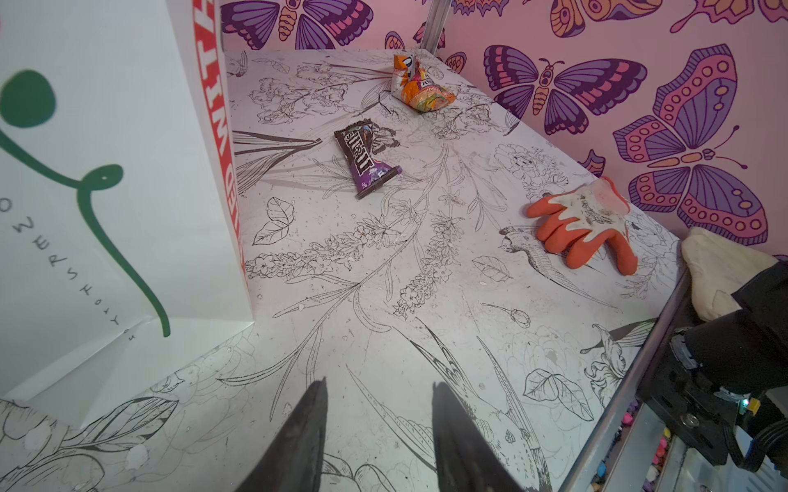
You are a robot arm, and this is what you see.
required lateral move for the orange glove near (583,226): right
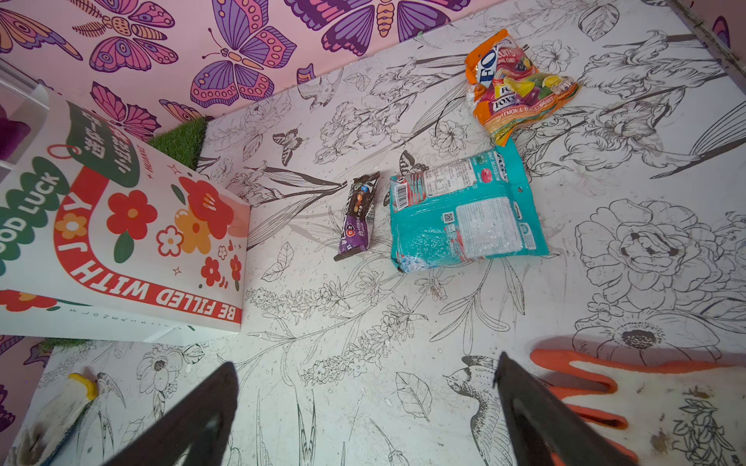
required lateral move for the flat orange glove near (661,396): right
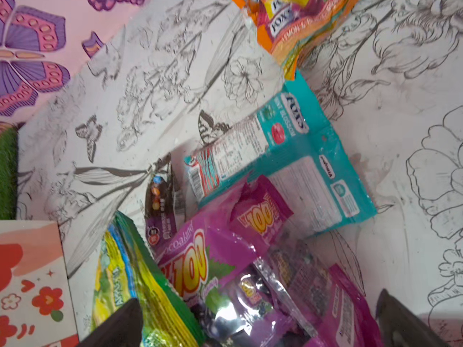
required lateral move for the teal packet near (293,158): right
